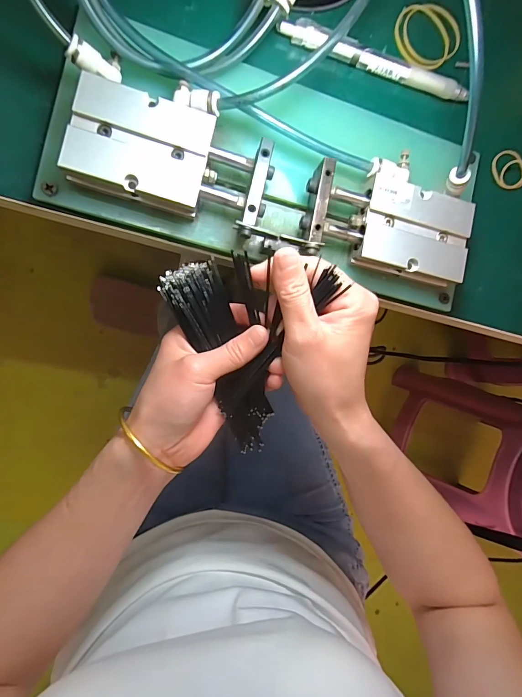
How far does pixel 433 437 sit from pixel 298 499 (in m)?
0.950

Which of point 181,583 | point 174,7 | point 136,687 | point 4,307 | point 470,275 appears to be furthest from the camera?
point 4,307

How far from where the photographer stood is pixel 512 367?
38.25 inches

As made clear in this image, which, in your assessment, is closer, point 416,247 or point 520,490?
point 416,247

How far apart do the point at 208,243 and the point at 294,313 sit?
0.239ft

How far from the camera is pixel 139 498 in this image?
23.6 centimetres

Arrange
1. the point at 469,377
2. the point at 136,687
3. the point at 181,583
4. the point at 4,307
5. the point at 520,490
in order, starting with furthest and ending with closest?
the point at 469,377
the point at 4,307
the point at 520,490
the point at 181,583
the point at 136,687

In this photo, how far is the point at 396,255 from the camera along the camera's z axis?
0.227 metres

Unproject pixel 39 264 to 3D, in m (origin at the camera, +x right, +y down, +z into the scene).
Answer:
(-0.545, -0.207, 0.875)

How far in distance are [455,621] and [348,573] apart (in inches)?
8.09

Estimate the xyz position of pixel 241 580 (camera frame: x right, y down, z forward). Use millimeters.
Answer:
(-17, 205, 315)

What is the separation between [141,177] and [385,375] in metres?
1.049

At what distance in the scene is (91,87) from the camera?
193 millimetres

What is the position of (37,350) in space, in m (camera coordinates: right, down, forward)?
(-0.570, 0.004, 0.909)

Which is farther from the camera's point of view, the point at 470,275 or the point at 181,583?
the point at 181,583

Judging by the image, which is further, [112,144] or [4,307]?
[4,307]

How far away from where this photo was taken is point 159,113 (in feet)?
0.660

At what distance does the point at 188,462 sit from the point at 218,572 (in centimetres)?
15.4

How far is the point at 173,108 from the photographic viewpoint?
7.97 inches

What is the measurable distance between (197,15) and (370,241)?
0.601 ft

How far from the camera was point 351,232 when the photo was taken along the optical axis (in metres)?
0.225

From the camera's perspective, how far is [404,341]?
1071 mm

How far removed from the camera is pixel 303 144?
0.225 m
